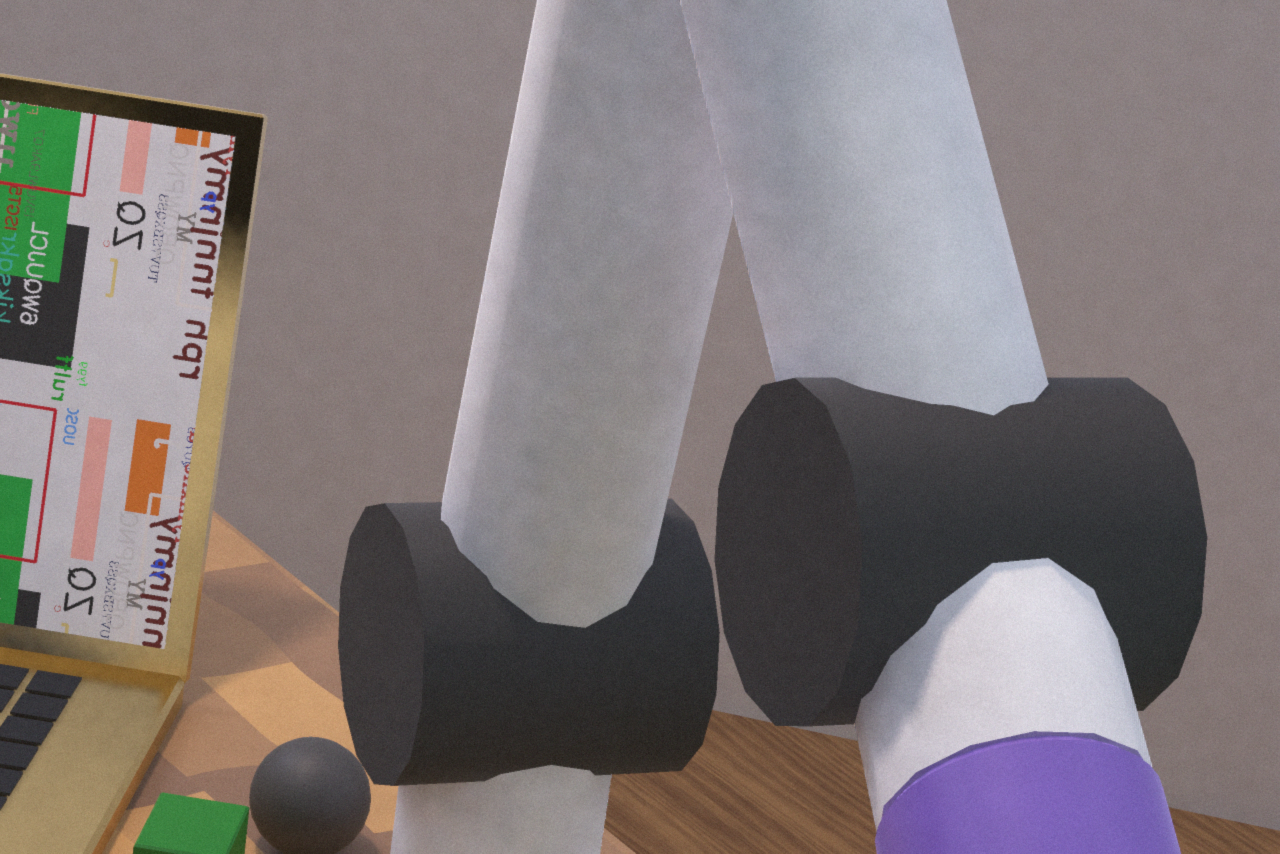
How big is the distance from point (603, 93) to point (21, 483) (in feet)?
1.374

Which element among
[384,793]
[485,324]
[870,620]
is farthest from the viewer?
[384,793]

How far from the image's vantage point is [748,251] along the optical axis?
0.728 m

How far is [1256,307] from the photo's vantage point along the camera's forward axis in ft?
10.030

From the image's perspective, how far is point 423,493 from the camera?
129.88 inches

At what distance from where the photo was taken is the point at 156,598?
44.35 inches

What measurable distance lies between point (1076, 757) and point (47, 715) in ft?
1.713

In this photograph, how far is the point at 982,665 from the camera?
2.197 ft

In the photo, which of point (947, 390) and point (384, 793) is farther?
point (384, 793)

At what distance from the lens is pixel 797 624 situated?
2.305 ft

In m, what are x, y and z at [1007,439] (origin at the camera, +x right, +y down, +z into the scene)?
(0.081, 0.003, 0.697)

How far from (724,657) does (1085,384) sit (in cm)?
257.5

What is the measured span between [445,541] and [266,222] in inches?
95.24

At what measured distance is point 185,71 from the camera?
320.4 cm

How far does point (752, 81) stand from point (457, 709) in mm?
212

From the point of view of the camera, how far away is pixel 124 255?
3.655 feet

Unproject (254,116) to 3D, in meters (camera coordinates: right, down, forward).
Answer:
(-0.135, -0.109, 1.107)

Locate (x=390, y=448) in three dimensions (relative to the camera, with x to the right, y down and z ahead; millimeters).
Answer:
(-259, 22, 3290)

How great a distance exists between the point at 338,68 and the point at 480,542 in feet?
7.773

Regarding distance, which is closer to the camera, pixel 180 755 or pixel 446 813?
pixel 446 813

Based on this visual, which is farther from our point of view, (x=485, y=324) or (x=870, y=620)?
(x=485, y=324)

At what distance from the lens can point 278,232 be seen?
3239mm

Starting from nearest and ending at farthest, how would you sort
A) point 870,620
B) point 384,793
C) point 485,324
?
point 870,620, point 485,324, point 384,793
